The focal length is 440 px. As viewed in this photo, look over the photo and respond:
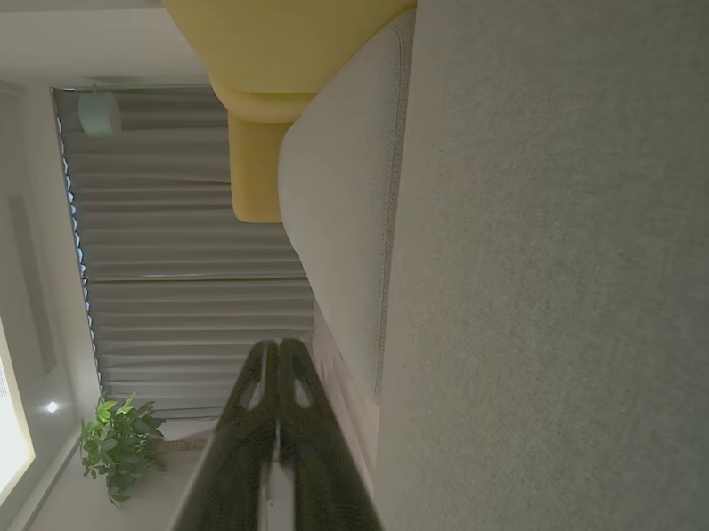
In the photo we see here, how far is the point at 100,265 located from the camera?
3.560 m

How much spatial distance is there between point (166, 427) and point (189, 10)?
4.034 metres

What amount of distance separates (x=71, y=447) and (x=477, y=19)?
4539 mm

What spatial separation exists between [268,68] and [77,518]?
10.986 ft

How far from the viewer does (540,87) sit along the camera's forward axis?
0.691 feet

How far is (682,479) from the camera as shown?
138mm

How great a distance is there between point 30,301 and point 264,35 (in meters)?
3.547

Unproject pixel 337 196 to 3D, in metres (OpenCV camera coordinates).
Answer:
(-0.031, -0.113, 0.748)

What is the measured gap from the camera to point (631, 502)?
0.153 metres

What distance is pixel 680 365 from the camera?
143 mm

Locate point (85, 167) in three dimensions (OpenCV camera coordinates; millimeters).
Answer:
(-2191, -824, 3372)

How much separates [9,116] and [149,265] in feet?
5.009

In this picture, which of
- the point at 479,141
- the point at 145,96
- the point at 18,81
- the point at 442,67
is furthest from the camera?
the point at 145,96

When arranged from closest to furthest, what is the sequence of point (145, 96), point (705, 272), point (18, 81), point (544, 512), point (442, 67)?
point (705, 272) → point (544, 512) → point (442, 67) → point (18, 81) → point (145, 96)

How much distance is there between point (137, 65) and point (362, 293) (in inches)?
102.93

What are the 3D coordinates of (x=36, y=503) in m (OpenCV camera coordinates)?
(-2.374, 1.791, 2.750)

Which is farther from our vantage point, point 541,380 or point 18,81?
point 18,81

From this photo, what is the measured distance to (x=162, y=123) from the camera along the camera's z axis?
3429 mm

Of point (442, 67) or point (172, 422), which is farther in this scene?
point (172, 422)

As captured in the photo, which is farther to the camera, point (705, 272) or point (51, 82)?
point (51, 82)

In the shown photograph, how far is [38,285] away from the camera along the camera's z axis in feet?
10.974

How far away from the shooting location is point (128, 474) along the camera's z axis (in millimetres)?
3024

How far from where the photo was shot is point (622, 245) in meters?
0.165
